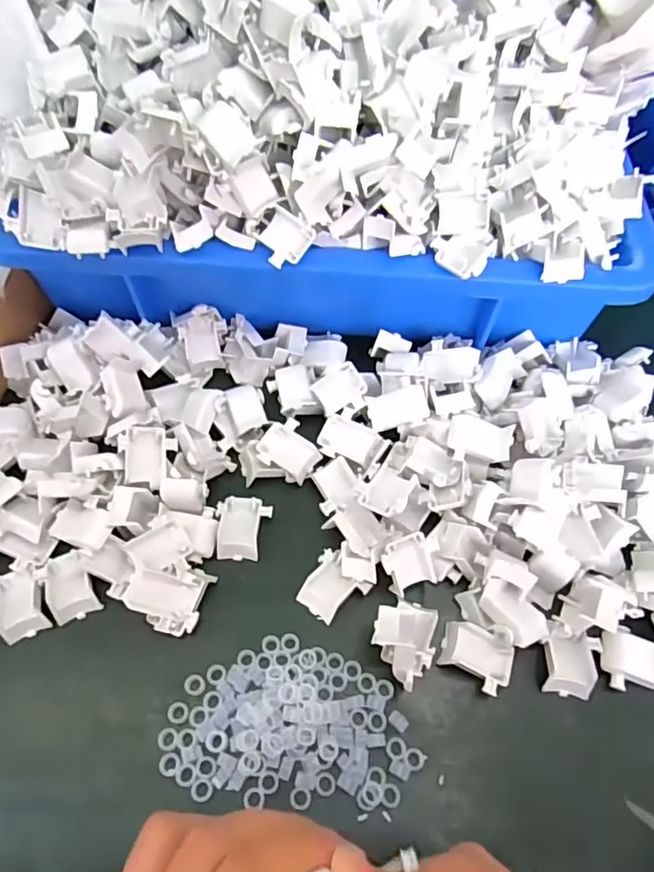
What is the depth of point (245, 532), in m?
0.301
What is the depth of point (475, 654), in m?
0.267
